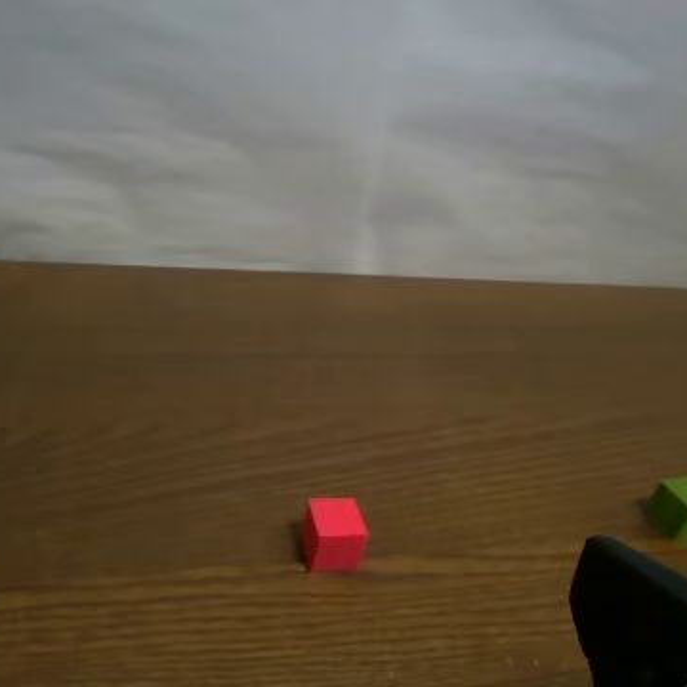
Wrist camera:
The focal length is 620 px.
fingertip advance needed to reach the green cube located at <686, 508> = 0.231m
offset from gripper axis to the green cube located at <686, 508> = right by 0.237m, down by 0.178m
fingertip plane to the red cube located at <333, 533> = 0.169m
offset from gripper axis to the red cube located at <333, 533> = right by 0.022m, down by 0.151m
